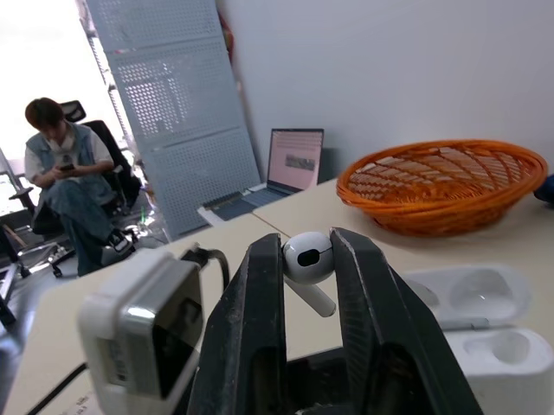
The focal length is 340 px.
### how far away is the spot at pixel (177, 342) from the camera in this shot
0.134m.

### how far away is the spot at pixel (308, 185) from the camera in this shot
1.044m.

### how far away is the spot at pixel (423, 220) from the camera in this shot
0.439m.

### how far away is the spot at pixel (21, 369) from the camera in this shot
0.369m.

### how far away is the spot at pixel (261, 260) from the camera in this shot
0.080m.

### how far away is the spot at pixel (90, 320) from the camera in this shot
0.121m.

